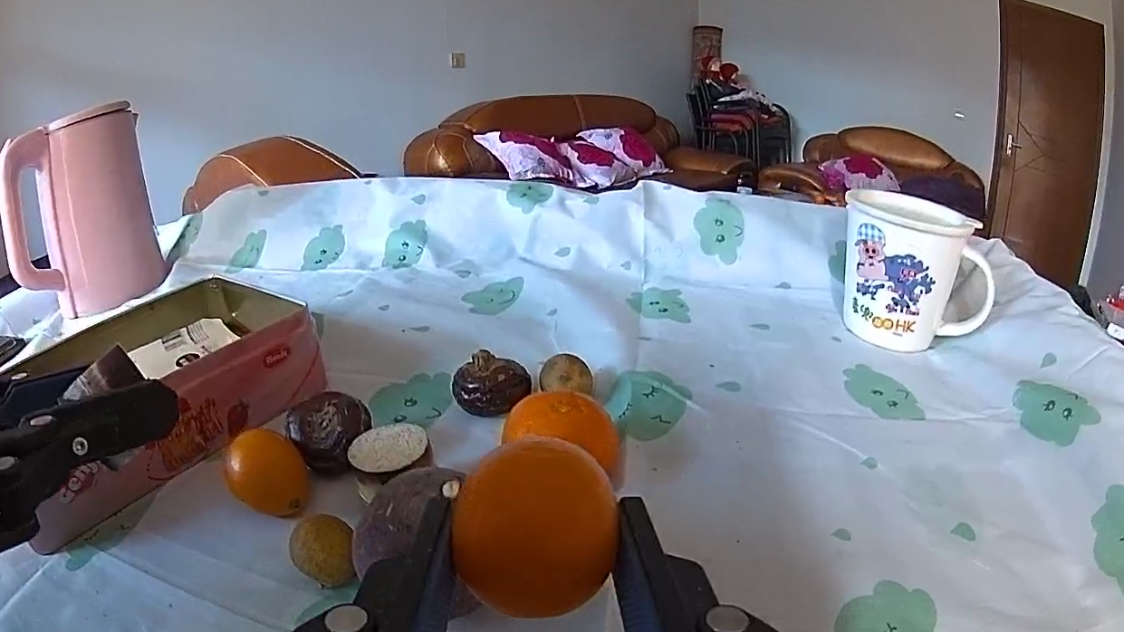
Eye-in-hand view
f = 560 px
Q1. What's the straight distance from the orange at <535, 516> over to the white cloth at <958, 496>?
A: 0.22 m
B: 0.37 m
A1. A: 0.22 m

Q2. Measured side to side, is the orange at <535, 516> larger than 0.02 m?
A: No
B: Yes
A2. B: Yes

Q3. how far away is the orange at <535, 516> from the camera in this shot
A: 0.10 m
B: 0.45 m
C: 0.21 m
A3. A: 0.10 m

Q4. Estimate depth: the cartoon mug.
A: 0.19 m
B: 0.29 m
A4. B: 0.29 m

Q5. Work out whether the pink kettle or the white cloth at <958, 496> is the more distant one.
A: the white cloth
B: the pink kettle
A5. B: the pink kettle

